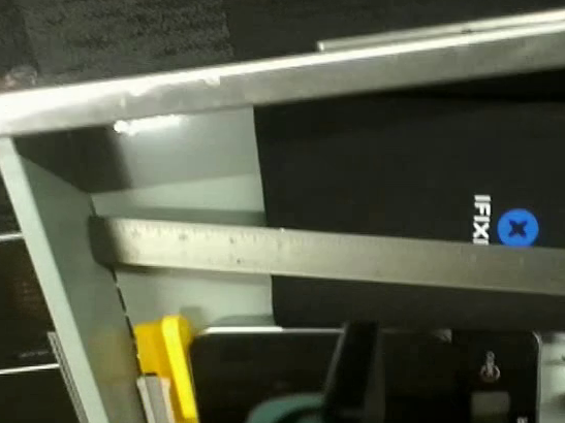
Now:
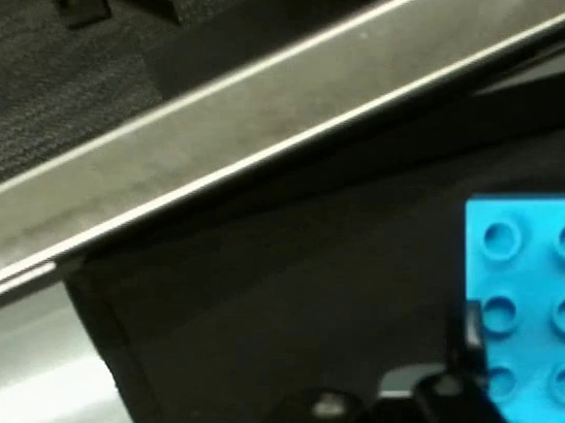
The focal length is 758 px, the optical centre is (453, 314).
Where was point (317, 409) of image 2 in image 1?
on the gripper
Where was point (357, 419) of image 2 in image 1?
on the gripper
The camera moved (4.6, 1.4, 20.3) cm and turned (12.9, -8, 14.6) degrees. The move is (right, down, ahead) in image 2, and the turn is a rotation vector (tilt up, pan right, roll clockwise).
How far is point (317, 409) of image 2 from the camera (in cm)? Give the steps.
Same point in image 1: it moves with the camera, so can't triangulate
Estimated depth ≈ 11.6 cm
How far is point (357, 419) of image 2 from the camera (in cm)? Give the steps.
Same point in image 1: it moves with the camera, so can't triangulate
Estimated depth ≈ 11.7 cm
